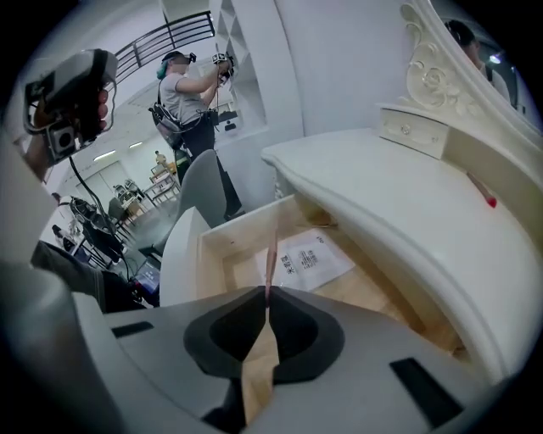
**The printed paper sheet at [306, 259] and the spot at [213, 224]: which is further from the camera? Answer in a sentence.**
It's the spot at [213, 224].

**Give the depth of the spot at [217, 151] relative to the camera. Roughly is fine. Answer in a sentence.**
Its depth is about 68cm.

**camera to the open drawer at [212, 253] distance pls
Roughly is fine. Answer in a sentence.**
I'd estimate 22cm.

